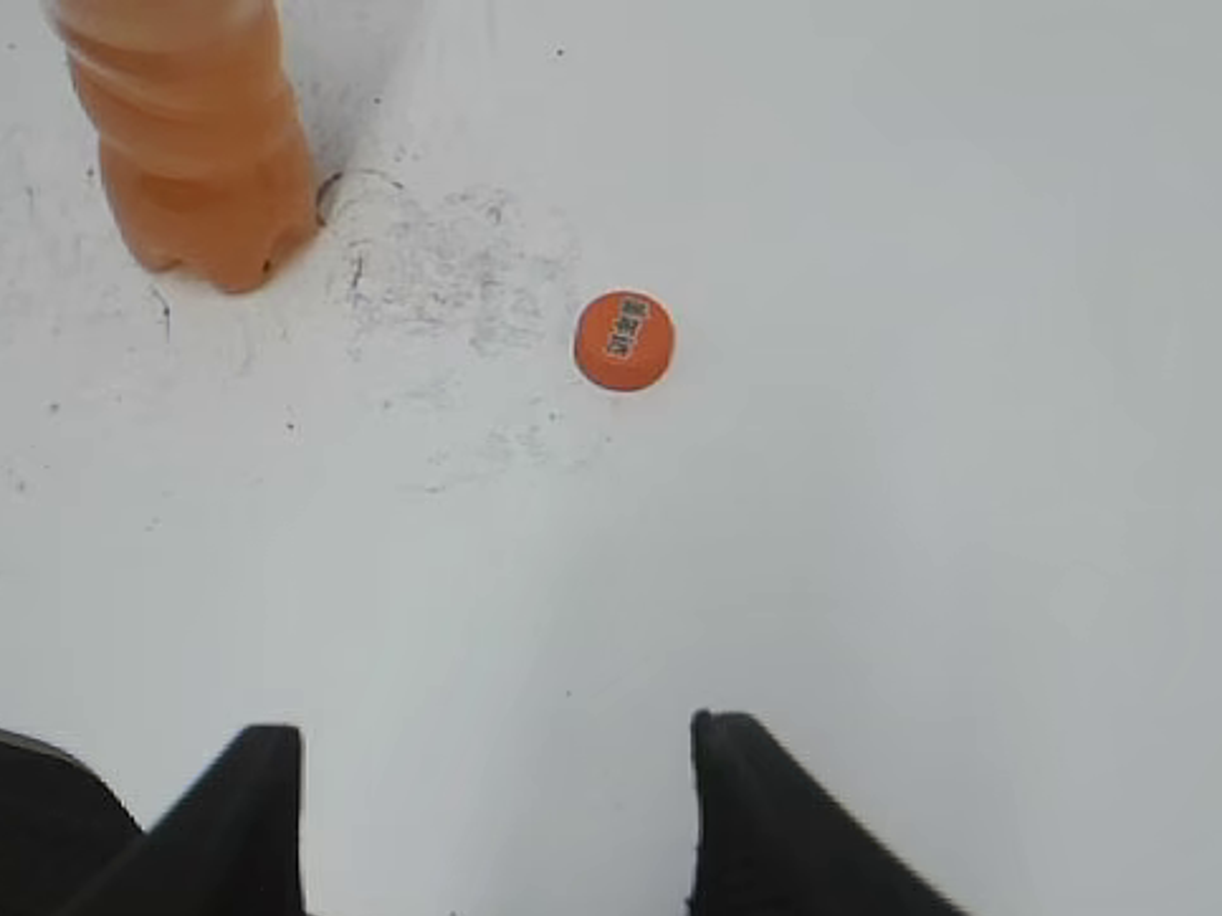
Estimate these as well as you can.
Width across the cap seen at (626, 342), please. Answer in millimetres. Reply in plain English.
To fit around the cap seen at (626, 342), the fingers should spread 29 millimetres.

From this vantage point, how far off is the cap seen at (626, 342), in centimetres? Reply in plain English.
The depth of the cap seen at (626, 342) is 35.7 centimetres.

